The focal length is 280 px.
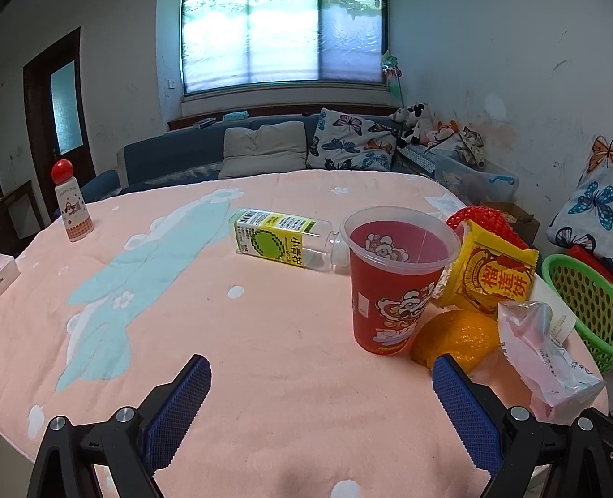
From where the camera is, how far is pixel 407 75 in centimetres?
200.2

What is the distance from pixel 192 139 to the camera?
1.819m

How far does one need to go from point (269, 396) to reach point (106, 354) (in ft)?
0.646

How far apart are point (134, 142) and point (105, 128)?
0.347 meters

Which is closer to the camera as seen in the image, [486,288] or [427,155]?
[486,288]

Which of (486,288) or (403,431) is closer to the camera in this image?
(403,431)

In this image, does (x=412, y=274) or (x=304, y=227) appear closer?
(x=412, y=274)

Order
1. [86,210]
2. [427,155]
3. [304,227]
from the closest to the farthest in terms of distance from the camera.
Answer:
[304,227]
[86,210]
[427,155]

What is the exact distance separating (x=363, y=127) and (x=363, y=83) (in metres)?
0.972

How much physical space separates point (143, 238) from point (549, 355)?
604 millimetres

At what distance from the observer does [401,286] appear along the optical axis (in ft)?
0.581

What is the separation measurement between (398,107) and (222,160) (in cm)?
160.0

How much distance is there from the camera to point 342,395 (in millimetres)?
199

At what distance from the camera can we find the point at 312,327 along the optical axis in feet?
0.871

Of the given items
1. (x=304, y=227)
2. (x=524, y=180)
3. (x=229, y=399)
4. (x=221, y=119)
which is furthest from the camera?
(x=221, y=119)

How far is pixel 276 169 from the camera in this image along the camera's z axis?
1.762 m

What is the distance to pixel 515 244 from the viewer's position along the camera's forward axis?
0.241 m

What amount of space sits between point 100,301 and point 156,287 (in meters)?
0.095

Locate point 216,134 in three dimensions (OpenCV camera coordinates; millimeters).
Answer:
(-655, -852, 1827)

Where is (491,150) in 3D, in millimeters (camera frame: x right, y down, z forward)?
(1016, -585, 1223)

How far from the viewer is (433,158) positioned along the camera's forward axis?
150.6 cm

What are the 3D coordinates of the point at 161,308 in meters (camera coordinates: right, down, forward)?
(-0.177, 0.068, 0.297)

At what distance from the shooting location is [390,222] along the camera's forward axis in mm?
234
